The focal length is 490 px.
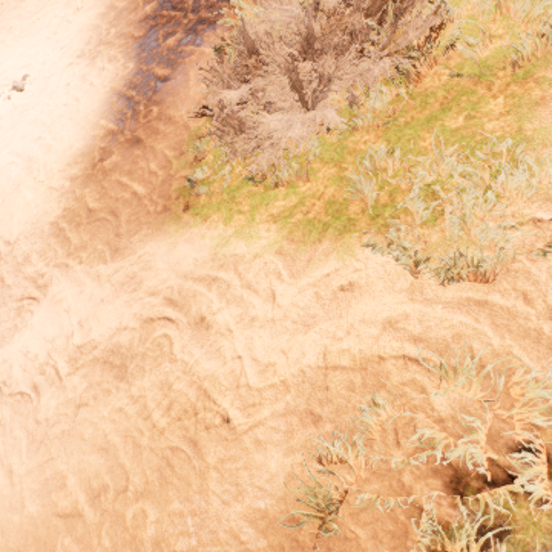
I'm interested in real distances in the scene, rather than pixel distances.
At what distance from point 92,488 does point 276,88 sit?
2578mm

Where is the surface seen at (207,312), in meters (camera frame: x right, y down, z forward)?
(-0.40, 0.21, 2.75)

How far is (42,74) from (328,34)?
4.14 meters

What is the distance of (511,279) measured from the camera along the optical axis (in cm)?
222

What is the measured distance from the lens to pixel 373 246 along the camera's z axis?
2.57 meters

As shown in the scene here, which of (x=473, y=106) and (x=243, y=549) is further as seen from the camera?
(x=473, y=106)

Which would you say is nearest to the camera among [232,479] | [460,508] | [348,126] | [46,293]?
[460,508]

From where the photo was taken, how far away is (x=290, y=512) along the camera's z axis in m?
1.89

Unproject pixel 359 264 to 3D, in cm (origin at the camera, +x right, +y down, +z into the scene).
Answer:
(40, -4, 254)

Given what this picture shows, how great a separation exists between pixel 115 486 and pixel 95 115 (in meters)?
3.43

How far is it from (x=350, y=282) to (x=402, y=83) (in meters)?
1.28

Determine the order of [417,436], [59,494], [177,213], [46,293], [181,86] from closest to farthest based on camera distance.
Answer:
[417,436], [59,494], [177,213], [46,293], [181,86]

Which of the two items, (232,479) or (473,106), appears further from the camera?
(473,106)

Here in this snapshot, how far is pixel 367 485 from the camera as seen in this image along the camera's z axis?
1978 millimetres

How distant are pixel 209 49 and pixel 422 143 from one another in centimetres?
222

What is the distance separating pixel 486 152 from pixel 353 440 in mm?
1539

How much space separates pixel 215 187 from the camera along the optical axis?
10.6 ft

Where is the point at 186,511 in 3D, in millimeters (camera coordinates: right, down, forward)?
(-432, 1134, 2216)

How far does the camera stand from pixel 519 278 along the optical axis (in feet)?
7.25

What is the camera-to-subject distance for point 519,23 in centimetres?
296

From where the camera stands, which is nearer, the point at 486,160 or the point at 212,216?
the point at 486,160

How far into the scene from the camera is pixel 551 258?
2.20m

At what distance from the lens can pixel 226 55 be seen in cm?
403
